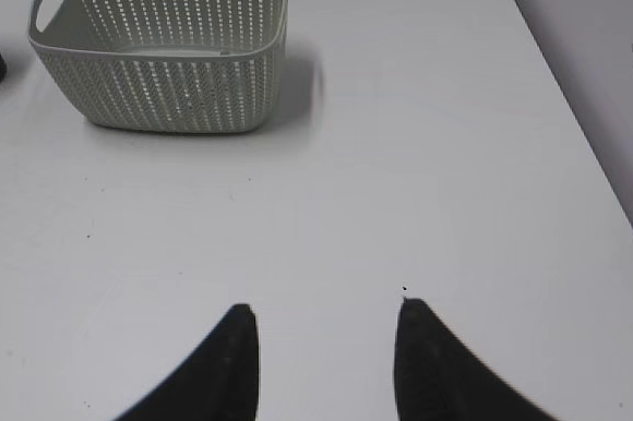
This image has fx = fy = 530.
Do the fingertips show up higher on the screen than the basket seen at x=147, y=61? No.
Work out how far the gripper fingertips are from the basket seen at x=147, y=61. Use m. Around 0.359 metres, I'd say.
